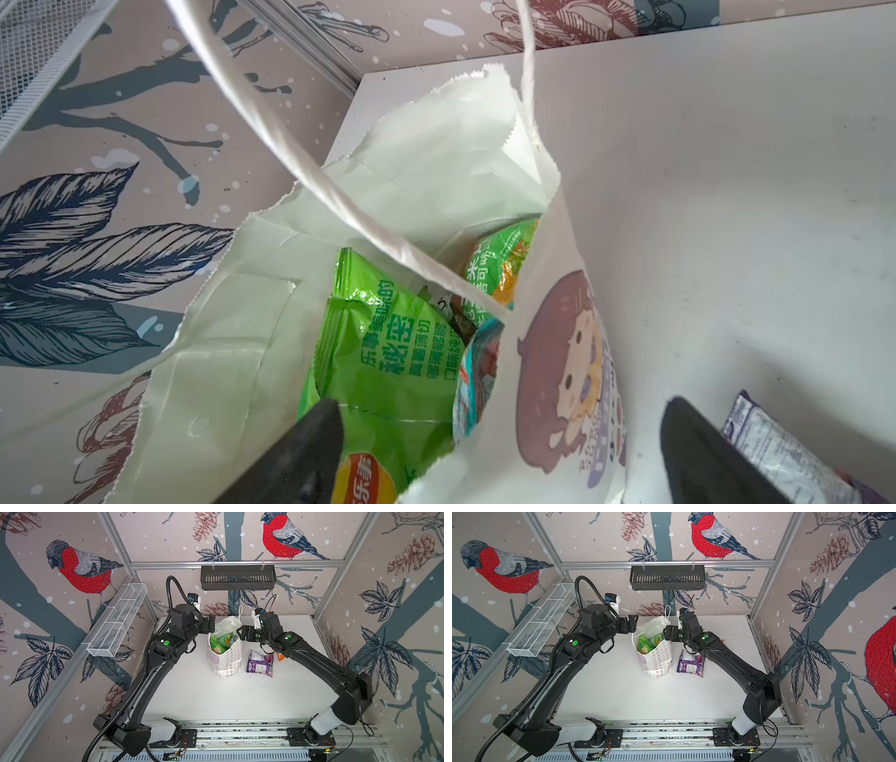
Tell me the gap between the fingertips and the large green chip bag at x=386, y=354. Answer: About 15.0 centimetres
